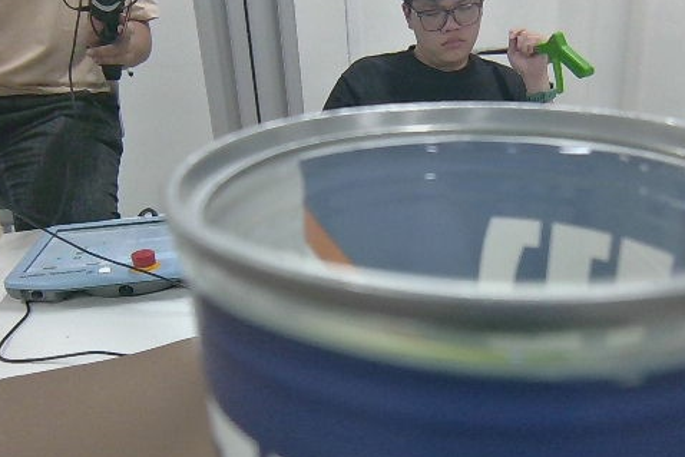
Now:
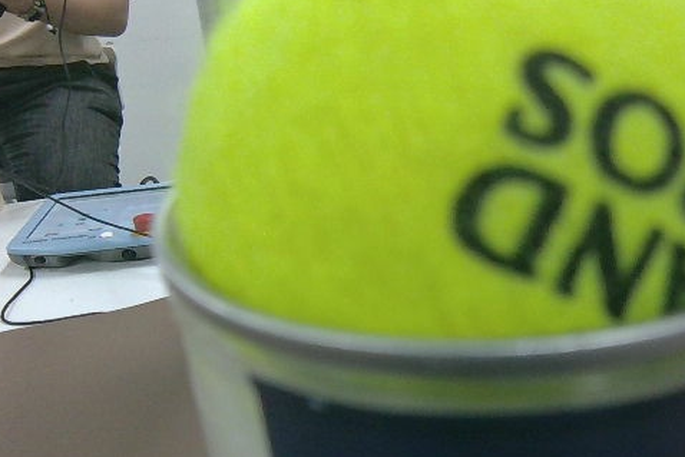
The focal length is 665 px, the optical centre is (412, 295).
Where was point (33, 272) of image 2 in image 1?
[30, 307]
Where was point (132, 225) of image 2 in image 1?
[130, 261]
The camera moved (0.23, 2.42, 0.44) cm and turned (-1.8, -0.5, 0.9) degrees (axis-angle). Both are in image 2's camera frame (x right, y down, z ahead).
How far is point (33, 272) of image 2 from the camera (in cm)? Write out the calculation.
In image 1: (30, 307)
Lens distortion: small
Without the rotation = (30, 307) rotated by (1.8, 0.5, -0.9) degrees = (38, 292)
Disparity in y = 292 − 272 = 20 px
Pixels from centre = 292 − 295 = -3 px
Depth = (focal length × move down − pixels from centre × move ahead) ÷ disparity = (665 × 2.42 − (-3) × 0.44) ÷ 20 = (1609.3 − (-1.32)) ÷ 20 = 1610.62 ÷ 20 = 80.5 cm
